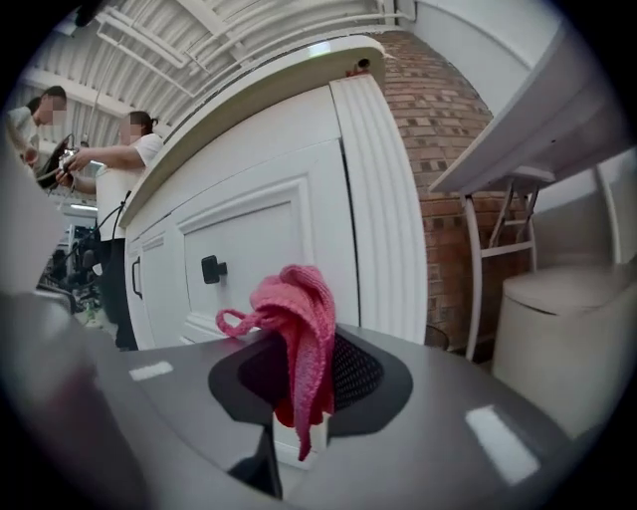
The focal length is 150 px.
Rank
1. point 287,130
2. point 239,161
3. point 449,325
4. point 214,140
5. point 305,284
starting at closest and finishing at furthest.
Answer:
point 305,284
point 287,130
point 239,161
point 214,140
point 449,325

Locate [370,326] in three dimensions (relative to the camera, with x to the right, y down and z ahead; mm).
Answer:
(42, 61, 110)

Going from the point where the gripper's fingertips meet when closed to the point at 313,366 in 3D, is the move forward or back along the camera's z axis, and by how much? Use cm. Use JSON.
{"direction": "back", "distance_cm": 2.5}

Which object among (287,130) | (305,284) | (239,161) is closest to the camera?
(305,284)

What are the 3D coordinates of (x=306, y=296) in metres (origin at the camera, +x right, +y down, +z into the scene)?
(-0.009, 0.031, 0.099)

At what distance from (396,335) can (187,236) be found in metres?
0.295

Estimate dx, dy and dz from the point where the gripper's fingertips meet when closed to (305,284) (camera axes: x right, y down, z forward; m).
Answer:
(-0.002, -0.030, -0.005)

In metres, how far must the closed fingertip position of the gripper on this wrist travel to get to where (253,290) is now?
0.076

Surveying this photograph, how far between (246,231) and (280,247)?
0.047m

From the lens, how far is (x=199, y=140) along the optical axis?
0.172 metres

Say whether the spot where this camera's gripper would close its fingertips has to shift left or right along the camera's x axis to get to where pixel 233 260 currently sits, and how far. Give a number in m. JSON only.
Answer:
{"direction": "left", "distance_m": 0.090}

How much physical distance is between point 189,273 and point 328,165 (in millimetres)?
245

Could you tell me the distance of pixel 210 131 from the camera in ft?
0.535

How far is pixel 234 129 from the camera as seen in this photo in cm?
16.4

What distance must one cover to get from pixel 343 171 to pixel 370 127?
0.051 meters

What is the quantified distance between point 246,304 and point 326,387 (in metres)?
0.115

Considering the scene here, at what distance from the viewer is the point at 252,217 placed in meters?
0.149

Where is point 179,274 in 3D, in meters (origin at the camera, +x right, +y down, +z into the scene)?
(-0.235, 0.040, 0.198)

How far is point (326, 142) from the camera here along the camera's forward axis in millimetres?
122

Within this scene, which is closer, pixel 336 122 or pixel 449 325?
pixel 336 122

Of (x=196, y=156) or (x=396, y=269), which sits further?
(x=196, y=156)

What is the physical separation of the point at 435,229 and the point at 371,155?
22.75 inches

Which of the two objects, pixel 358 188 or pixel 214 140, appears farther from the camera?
pixel 214 140

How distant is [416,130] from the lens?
50.6 cm

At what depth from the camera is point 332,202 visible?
12.1 cm

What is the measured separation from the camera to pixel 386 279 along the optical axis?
10.8 centimetres

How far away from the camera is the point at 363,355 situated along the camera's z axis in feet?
0.205
